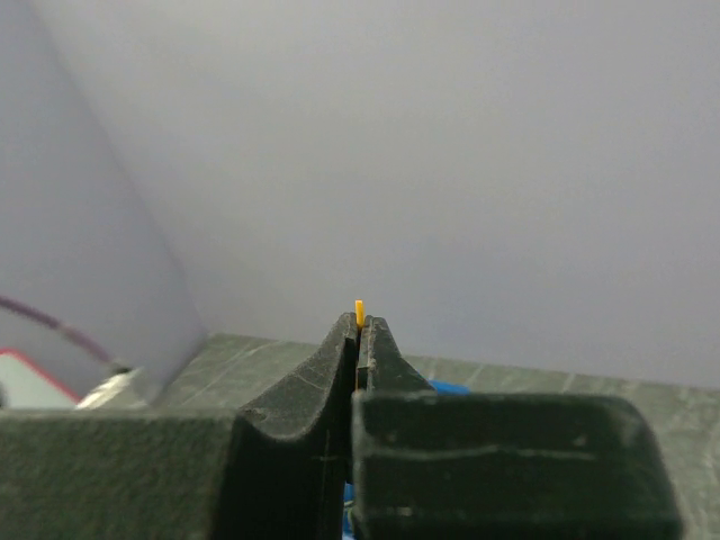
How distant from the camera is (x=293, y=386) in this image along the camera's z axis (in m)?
0.092

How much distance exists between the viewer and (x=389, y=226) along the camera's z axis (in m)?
0.781

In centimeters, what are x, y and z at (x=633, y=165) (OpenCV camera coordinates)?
(33.4, -12.7, 57.6)

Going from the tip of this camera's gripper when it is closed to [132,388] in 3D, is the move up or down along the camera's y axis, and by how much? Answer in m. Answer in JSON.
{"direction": "down", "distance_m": 0.061}

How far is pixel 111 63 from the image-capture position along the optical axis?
0.821 meters

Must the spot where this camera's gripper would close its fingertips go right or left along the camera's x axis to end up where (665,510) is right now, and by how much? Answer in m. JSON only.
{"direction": "right", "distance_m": 0.017}

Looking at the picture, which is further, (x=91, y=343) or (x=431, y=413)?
(x=91, y=343)

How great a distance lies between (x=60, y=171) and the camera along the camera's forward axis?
2.780 ft

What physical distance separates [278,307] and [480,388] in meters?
0.438

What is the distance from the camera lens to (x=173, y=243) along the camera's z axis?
1038mm

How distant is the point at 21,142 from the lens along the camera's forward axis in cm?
79.3

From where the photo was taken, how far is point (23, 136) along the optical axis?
2.601 ft

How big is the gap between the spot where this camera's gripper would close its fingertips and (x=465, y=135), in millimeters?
549

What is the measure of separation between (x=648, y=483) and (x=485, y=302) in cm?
78.3

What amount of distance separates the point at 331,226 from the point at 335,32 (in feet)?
1.010

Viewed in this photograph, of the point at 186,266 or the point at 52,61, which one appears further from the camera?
the point at 186,266

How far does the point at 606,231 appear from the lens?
0.637 m

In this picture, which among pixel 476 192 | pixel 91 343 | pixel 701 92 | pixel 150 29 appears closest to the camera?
pixel 701 92

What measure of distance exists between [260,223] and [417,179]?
32.7 centimetres

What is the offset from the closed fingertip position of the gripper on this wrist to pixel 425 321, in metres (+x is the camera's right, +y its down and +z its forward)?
(0.117, 0.073, 0.720)

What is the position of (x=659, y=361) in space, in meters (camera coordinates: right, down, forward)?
(0.459, 0.140, 0.721)

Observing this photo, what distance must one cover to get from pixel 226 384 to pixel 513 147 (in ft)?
2.334

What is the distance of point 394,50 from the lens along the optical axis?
617 millimetres

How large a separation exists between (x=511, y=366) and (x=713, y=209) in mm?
403

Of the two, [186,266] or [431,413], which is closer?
[431,413]

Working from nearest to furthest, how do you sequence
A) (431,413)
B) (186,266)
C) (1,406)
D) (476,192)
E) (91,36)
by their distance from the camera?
(431,413) < (1,406) < (476,192) < (91,36) < (186,266)

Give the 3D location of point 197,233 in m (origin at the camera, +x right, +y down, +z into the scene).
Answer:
(-0.322, -0.073, 0.986)
